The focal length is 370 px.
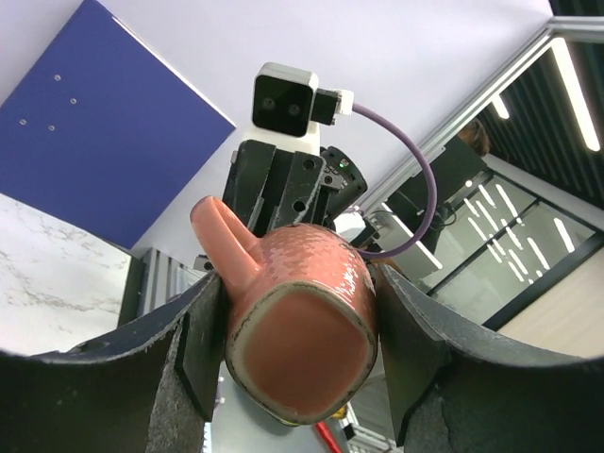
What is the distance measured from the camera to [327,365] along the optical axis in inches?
4.69

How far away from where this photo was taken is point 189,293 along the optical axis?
0.368 feet

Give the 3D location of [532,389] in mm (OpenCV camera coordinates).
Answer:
(30, 21, 48)

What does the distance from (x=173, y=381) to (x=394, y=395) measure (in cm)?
6.7

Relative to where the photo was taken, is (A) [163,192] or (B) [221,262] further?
(A) [163,192]

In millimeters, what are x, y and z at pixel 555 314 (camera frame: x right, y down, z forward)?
(2323, 814, 3431)

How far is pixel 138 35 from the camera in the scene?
578 mm

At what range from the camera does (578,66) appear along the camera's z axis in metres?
2.62

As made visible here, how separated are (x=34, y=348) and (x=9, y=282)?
101 mm

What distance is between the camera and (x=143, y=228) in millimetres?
701

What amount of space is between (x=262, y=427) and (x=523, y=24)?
3.105ft

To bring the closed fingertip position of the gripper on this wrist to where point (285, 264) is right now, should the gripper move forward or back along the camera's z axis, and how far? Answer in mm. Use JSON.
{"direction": "back", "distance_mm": 24}

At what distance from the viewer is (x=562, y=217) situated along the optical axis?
396.3cm

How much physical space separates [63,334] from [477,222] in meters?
4.70

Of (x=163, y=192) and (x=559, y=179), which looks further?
(x=559, y=179)

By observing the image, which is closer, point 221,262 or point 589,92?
point 221,262

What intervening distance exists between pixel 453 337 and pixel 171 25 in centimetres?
67.0

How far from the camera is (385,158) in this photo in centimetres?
85.9

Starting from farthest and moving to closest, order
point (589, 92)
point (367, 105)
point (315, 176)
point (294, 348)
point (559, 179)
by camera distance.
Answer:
1. point (559, 179)
2. point (589, 92)
3. point (367, 105)
4. point (315, 176)
5. point (294, 348)

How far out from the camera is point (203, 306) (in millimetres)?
106

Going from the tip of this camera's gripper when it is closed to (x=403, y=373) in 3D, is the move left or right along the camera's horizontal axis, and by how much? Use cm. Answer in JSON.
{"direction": "right", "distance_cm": 2.8}

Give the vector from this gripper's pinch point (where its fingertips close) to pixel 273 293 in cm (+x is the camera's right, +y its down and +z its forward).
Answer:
(-0.9, 0.1, -3.5)

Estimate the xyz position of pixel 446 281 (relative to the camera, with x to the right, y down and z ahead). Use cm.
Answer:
(164.2, 63.4, 434.8)

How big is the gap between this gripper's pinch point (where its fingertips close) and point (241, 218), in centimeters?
7.6

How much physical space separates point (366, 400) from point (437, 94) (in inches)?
116.01

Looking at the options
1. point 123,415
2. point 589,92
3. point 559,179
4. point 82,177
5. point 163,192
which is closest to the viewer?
point 123,415

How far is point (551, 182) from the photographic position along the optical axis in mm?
4108
